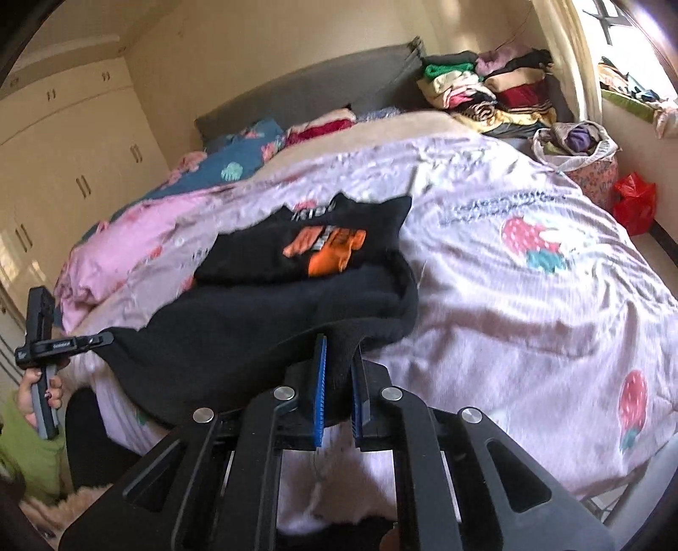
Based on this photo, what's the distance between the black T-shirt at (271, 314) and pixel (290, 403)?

Approx. 0.235 m

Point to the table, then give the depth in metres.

No table in view, so I can't say.

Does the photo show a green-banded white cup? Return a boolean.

False

